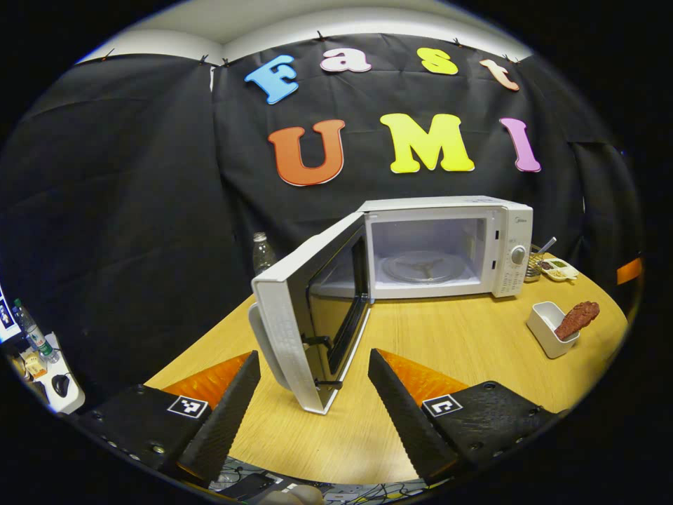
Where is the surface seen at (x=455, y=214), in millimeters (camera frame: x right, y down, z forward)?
(237, -85, 396)

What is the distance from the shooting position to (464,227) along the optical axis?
0.535 meters

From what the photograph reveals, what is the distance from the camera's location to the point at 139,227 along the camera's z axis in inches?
20.13

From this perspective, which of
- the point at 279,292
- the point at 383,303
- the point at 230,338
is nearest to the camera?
the point at 279,292

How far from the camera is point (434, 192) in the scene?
759mm

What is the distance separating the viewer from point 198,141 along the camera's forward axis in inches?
25.10

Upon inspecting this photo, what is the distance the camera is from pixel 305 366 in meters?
0.175

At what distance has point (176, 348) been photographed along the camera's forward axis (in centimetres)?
61.7

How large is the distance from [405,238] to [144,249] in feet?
2.763

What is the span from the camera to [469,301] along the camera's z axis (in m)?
0.439

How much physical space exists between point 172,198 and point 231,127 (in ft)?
1.358

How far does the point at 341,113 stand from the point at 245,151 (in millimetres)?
413

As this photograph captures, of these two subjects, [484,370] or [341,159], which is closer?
[484,370]

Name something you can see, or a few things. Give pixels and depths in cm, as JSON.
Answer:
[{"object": "microwave oven", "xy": [444, 245], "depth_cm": 63.3}, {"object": "wooden table", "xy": [461, 351], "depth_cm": 30.1}]

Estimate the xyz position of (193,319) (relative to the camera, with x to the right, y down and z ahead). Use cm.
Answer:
(-53.5, 28.8, 68.8)

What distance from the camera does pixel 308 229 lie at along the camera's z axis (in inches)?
32.78

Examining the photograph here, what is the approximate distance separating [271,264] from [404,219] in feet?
1.007

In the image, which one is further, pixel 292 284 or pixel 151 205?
pixel 151 205
